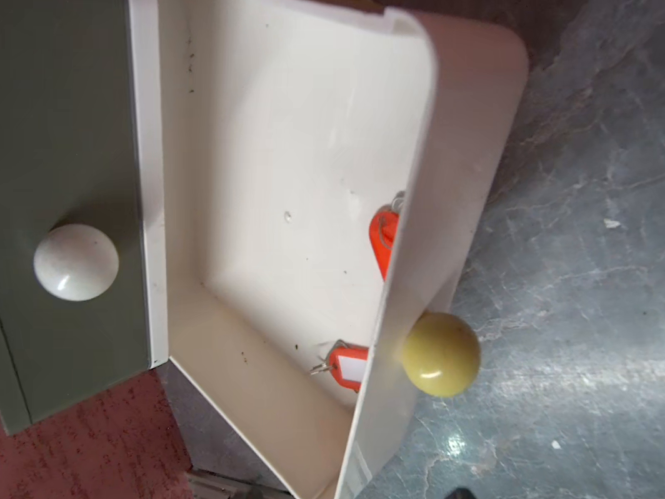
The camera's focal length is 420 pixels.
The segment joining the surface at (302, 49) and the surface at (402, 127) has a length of 6.2 centimeters.
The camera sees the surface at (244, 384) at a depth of 25.6 centimeters.
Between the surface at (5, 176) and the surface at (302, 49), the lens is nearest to the surface at (5, 176).
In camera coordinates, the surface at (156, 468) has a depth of 75.3 centimeters.
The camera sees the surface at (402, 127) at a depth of 17.4 centimeters.
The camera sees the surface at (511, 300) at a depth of 23.6 centimeters.
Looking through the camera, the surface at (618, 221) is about 19.0 centimeters away.
